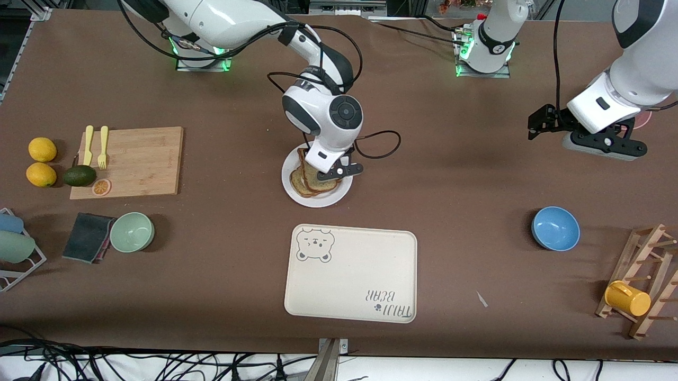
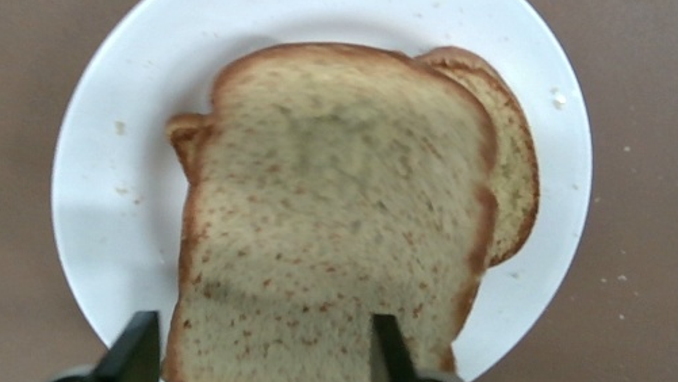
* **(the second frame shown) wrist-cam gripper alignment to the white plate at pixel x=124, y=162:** Left 2.4 inches; up 1.9 inches
